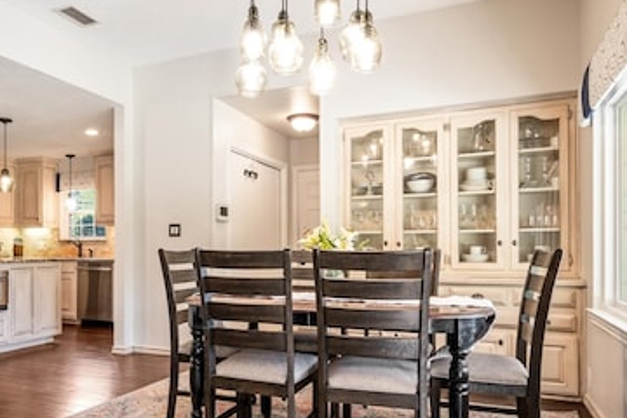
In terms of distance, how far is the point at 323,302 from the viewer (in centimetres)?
207

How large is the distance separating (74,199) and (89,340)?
259cm

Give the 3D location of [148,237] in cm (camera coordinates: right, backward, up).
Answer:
(-153, -483, -26)

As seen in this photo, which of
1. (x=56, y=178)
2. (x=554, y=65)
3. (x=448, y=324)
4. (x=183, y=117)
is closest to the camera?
(x=448, y=324)

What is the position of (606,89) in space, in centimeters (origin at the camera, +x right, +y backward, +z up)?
(137, -286, 56)

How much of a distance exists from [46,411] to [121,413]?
0.46m

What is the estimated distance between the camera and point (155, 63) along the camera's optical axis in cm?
495

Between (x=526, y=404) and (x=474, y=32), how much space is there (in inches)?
109

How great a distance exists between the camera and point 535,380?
2292 millimetres

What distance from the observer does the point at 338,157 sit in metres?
4.41

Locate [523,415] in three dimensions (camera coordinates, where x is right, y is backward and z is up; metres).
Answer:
(0.91, -2.47, -0.91)

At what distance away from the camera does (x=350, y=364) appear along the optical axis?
7.50ft

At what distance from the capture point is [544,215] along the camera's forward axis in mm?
4055

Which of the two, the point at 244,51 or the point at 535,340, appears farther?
the point at 244,51

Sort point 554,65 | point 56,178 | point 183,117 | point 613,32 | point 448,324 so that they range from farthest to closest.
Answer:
point 56,178 > point 183,117 > point 554,65 > point 613,32 > point 448,324

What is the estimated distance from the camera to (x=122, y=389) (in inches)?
137

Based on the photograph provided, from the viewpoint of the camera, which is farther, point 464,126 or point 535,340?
point 464,126

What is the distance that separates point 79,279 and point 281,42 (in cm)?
544

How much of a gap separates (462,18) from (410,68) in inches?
18.7

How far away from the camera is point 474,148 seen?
421 centimetres

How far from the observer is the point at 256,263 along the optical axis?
2.23 metres

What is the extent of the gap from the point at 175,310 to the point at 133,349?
2.27m
